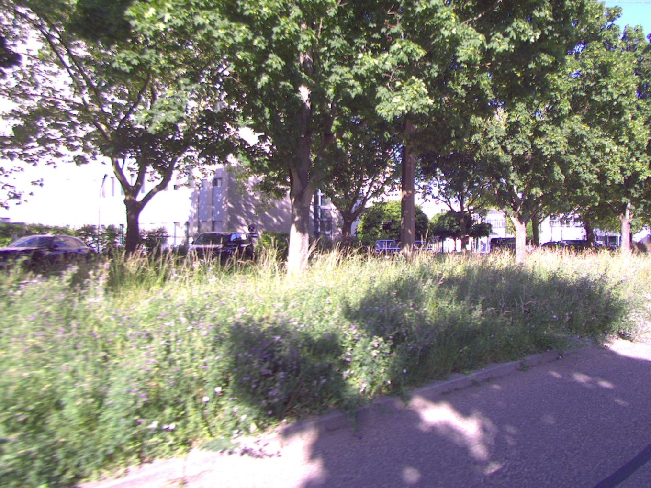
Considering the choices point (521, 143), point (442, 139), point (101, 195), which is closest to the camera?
point (442, 139)

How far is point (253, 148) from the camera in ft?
40.5

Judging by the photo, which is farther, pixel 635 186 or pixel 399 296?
pixel 635 186

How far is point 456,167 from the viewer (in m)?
18.4

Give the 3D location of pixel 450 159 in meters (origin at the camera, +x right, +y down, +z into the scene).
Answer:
(5.18, -3.38, 19.35)

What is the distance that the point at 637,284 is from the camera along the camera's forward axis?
7.73m

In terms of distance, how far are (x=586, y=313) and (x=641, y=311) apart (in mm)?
1135

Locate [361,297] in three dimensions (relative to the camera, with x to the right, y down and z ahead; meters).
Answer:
(0.42, 0.61, 5.55)

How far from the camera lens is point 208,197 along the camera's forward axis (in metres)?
36.8

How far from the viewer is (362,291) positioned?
6.01 metres

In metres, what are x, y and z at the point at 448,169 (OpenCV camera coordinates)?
(4.82, -2.81, 18.29)

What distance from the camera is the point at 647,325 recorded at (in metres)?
7.77

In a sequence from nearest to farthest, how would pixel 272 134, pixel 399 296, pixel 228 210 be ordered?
pixel 399 296, pixel 272 134, pixel 228 210

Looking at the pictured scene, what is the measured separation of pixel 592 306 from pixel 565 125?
11990mm

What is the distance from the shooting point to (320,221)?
1669 inches

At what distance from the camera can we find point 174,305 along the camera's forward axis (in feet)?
16.5

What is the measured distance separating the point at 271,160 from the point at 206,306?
7514 millimetres

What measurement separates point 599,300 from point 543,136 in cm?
1157

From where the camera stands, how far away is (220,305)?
5.76 m

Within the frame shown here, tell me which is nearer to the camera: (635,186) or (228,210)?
(635,186)

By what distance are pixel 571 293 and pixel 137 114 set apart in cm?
813

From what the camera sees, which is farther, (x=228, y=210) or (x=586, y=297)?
(x=228, y=210)

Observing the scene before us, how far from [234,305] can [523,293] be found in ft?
11.9
